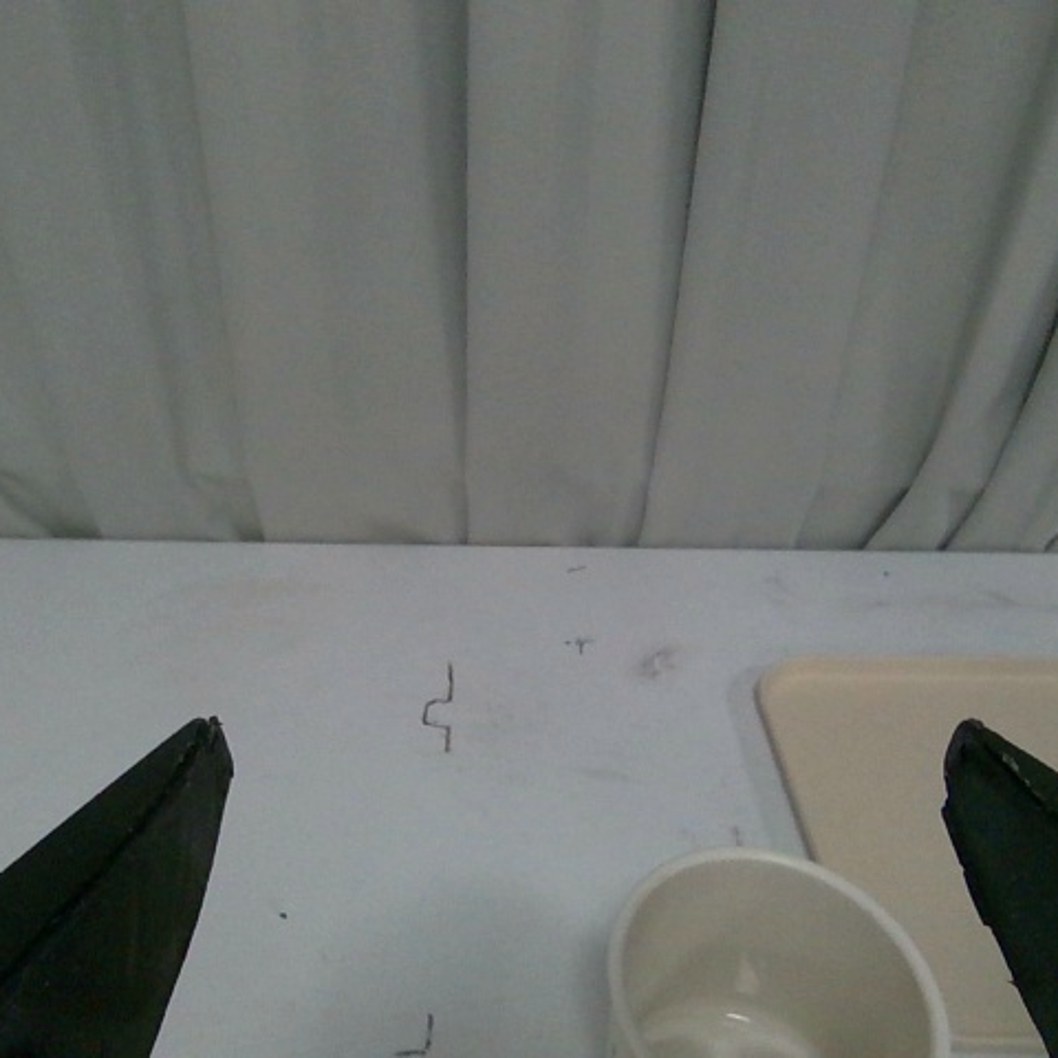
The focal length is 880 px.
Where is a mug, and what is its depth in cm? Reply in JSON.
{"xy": [776, 970], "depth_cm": 31.9}
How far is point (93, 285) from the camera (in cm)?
50.6
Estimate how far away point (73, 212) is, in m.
0.48
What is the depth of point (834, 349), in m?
0.51
